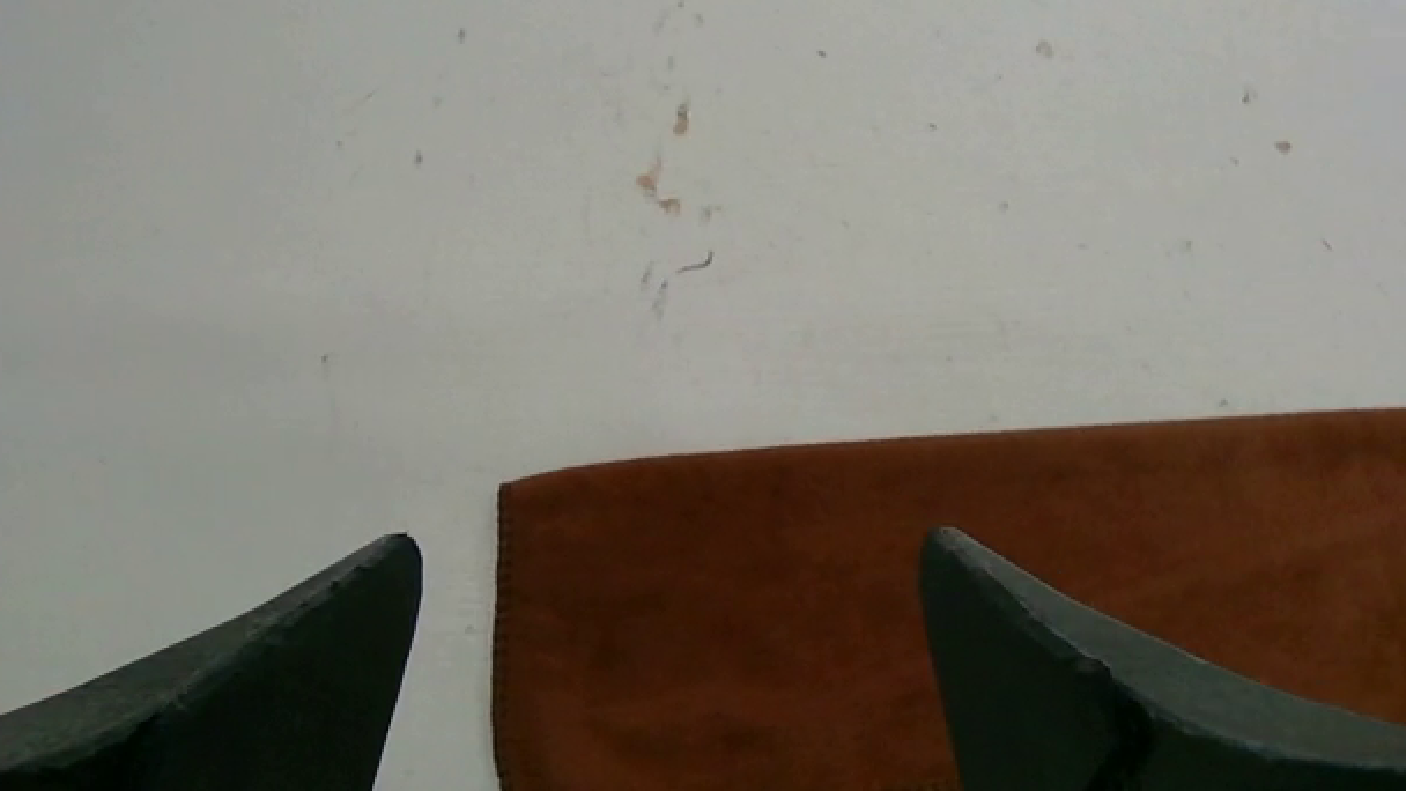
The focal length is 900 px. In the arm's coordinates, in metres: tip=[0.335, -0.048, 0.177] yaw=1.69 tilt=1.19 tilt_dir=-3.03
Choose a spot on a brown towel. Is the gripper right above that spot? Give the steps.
Brown towel: at (713, 671)
Spot straight below the gripper: (680, 636)
Offset right in the picture ~ 0.011 m
Offset up in the picture ~ -0.011 m
Picture right, in the arm's axes = (cos(yaw), sin(yaw)) = (cos(1.69), sin(1.69)) = (-0.119, 0.993)
Picture up, in the arm's axes = (-sin(yaw), cos(yaw)) = (-0.993, -0.119)
Move = offset right * picture right + offset up * picture up = 0.011 * (-0.119, 0.993) + (-0.011) * (-0.993, -0.119) = (0.010, 0.012) m
Target = tip + move = (0.335, -0.048) + (0.010, 0.012) = (0.345, -0.036) m
Length of the move = sqrt(0.010**2 + 0.012**2) = 0.016 m
Lined up (within 0.02 m)? 0.016 < 0.02, so yes
